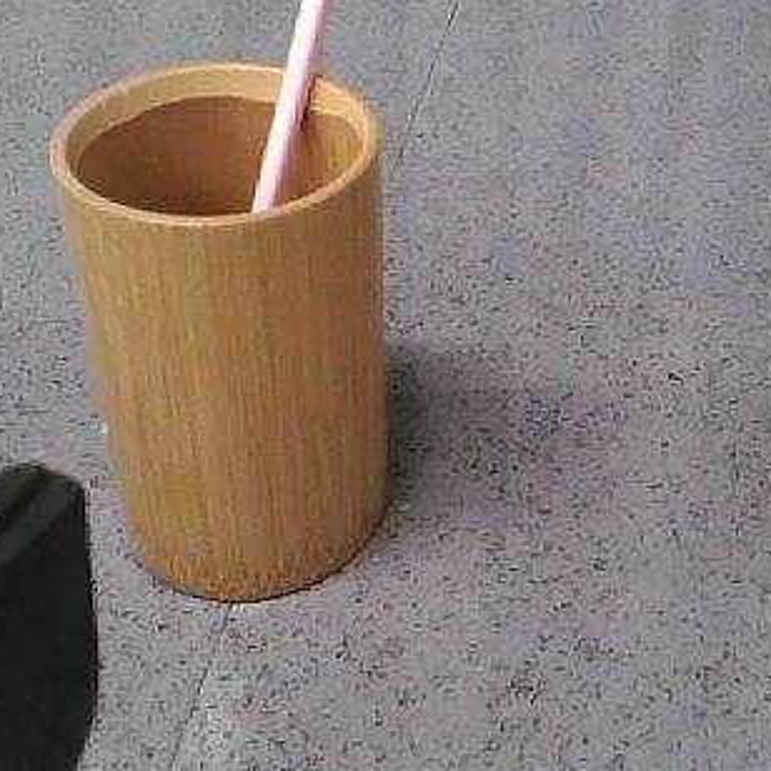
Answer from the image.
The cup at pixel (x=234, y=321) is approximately 76mm in width.
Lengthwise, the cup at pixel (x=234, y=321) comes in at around 150mm.
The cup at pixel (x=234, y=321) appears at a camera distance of 297mm.
